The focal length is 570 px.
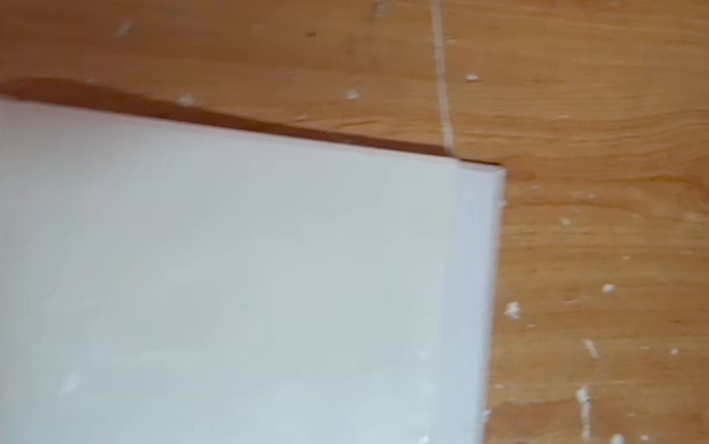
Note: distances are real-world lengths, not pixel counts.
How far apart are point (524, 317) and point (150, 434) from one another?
0.518ft

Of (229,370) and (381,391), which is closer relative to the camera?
(229,370)

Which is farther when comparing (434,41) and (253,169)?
(434,41)

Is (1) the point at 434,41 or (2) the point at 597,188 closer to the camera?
(1) the point at 434,41

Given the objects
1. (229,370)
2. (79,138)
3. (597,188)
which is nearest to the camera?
(79,138)

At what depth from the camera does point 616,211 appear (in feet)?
0.898

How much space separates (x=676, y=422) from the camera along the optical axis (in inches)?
11.44

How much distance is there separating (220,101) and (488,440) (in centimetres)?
17.1

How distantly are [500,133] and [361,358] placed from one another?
0.107 meters

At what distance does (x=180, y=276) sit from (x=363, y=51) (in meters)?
0.109

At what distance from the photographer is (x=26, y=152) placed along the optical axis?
0.180 m

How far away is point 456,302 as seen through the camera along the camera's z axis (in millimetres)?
243

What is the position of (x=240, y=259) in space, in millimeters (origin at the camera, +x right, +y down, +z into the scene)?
(-42, 12, 208)

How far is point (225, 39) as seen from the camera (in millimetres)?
207

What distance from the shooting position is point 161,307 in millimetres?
197

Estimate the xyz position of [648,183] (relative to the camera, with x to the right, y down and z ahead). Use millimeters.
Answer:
(136, -18, 279)

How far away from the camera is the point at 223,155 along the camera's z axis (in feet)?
0.672

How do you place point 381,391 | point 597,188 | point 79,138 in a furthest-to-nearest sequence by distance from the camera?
point 597,188 → point 381,391 → point 79,138

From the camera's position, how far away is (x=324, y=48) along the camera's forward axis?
221 millimetres

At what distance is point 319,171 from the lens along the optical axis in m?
0.216

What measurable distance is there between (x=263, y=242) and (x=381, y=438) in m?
0.087

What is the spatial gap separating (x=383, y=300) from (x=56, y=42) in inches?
5.94

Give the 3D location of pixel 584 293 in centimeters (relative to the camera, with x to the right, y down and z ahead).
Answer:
(10.1, 2.8, 26.9)
